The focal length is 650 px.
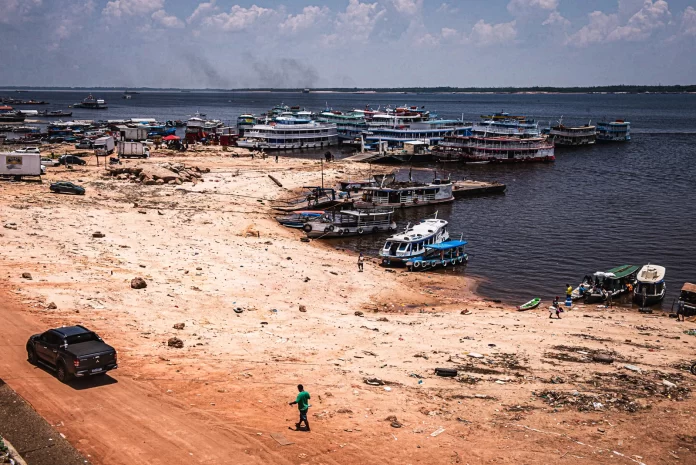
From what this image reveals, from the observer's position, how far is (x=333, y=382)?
22609 mm

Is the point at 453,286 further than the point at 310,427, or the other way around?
the point at 453,286

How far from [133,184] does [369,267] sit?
33.8 meters

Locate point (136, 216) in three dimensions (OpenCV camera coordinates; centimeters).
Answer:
(-1659, -126, 5138)

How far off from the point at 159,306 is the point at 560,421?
1783cm

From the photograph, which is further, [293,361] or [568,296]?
[568,296]

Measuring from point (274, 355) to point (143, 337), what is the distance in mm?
5200

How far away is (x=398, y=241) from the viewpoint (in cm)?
4834

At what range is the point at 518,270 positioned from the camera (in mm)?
48531

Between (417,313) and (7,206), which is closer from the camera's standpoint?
(417,313)

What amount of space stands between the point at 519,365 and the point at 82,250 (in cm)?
2583

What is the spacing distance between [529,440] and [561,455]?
1029 millimetres

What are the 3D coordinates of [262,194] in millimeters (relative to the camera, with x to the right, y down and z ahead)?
(-9360, -4160, 71688)

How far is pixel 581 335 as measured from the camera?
3067cm

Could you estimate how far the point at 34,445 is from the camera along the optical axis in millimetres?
16422

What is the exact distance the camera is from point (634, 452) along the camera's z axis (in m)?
19.2

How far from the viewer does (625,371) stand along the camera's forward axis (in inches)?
1003

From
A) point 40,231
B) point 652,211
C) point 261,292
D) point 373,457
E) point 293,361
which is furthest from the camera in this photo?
point 652,211

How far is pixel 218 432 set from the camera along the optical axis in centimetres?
1844

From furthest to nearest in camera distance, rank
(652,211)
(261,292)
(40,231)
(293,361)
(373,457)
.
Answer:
(652,211) → (40,231) → (261,292) → (293,361) → (373,457)

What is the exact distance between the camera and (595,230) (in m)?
62.3

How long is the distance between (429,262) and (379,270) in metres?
4.16

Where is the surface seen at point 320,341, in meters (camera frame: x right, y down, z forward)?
(-1.16, 4.58, 27.52)
